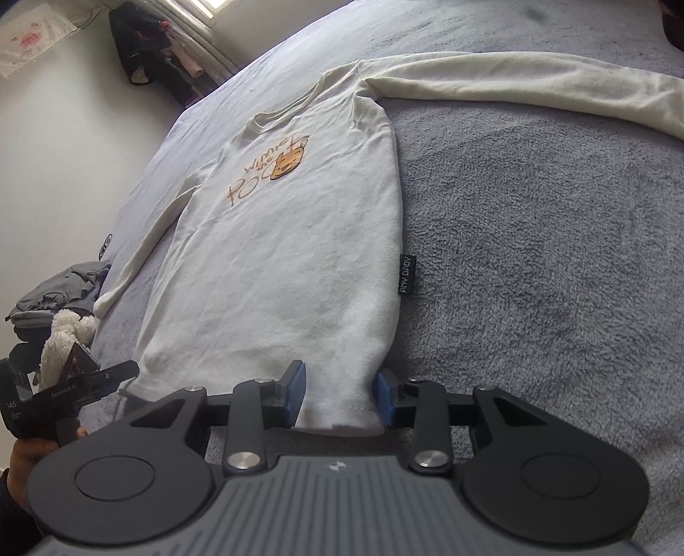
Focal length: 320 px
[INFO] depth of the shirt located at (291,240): 24.9 centimeters
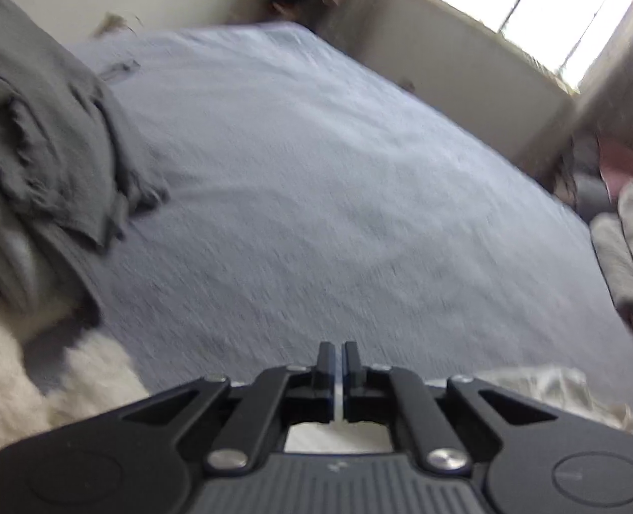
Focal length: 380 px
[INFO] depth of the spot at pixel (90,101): 27.7 centimeters
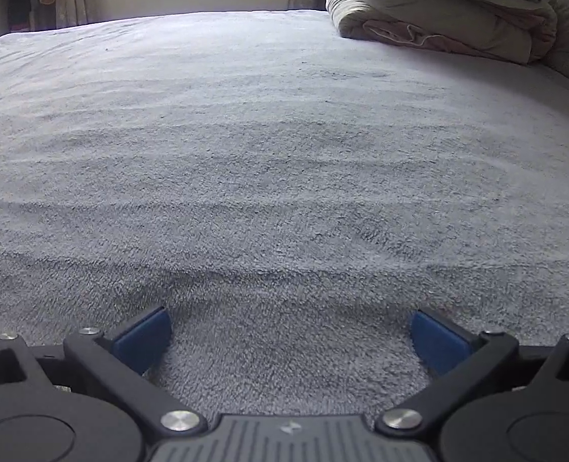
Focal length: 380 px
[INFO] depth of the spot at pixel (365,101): 36.7 centimeters
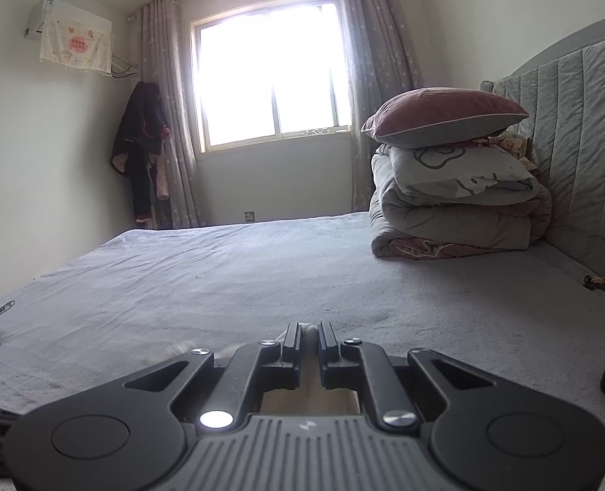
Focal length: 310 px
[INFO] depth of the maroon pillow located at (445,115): 63.6 centimeters
